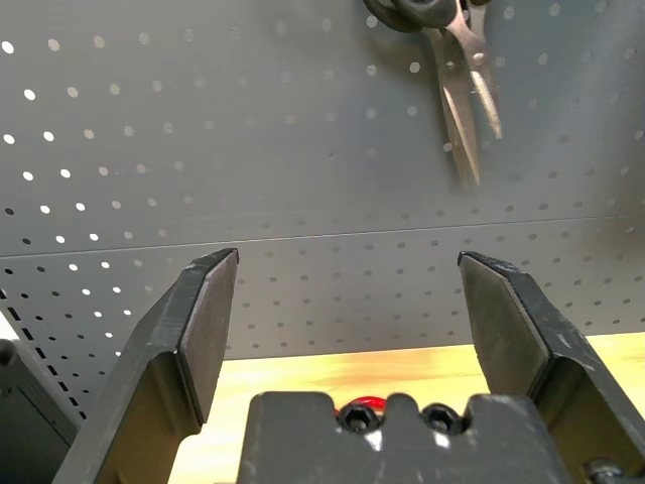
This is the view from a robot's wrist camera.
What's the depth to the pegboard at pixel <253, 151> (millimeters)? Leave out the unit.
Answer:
237
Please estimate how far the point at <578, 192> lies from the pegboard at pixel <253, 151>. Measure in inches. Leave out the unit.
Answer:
8.4
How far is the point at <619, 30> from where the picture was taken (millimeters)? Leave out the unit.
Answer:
209
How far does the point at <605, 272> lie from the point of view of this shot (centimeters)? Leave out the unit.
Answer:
29.7
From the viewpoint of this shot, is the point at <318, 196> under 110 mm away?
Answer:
No
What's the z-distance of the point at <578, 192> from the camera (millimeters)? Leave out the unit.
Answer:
260
